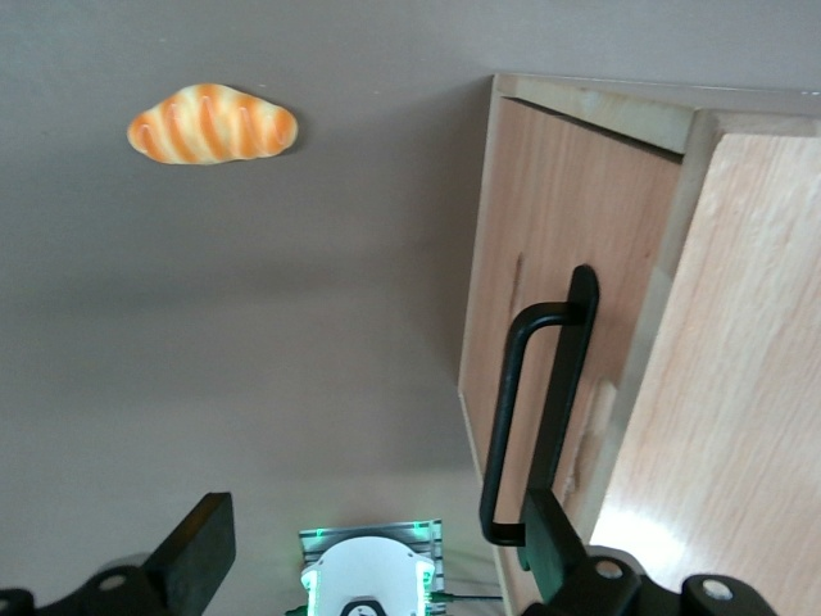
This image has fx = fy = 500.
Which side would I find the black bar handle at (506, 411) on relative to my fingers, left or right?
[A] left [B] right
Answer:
B
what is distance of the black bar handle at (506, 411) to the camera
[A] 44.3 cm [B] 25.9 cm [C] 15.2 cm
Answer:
B
